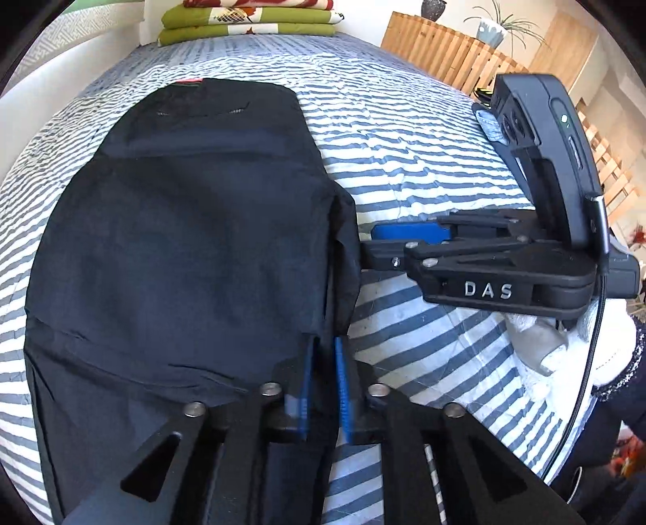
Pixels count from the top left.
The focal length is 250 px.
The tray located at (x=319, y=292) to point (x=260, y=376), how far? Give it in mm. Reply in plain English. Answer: I don't see any tray in this image.
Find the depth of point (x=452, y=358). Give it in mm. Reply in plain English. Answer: Roughly 166 mm from the viewpoint.
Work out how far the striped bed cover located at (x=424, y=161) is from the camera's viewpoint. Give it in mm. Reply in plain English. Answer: The striped bed cover located at (x=424, y=161) sits about 281 mm away.
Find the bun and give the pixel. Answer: The camera can't see the bun from here.
